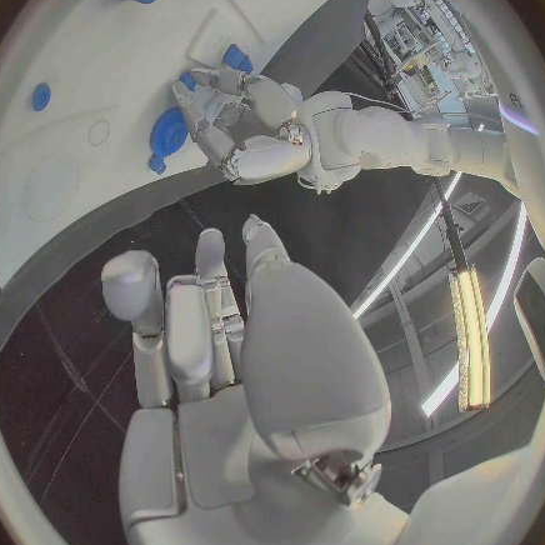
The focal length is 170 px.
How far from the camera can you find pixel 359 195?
3.048ft

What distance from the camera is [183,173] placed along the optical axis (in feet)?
0.951

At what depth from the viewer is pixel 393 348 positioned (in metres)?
2.018

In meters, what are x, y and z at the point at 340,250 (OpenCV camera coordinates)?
(0.462, -0.120, 1.089)

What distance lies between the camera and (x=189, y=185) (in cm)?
34.8

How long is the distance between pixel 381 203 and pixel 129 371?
4.935 ft

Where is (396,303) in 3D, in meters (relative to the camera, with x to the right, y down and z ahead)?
(1.770, 0.329, 2.009)

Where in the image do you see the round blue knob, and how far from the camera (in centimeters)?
(165, 131), 15.8 centimeters

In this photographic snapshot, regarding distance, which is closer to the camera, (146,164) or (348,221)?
(146,164)

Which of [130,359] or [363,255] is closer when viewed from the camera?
[130,359]

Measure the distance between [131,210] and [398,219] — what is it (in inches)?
52.43

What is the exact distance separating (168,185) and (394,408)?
2648mm

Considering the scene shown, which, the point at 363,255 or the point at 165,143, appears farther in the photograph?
the point at 363,255

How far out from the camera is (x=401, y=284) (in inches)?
92.29

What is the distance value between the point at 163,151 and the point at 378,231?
120.1 centimetres

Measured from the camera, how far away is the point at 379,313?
242.1cm

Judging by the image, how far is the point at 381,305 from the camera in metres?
2.476

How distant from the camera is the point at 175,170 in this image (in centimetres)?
26.0
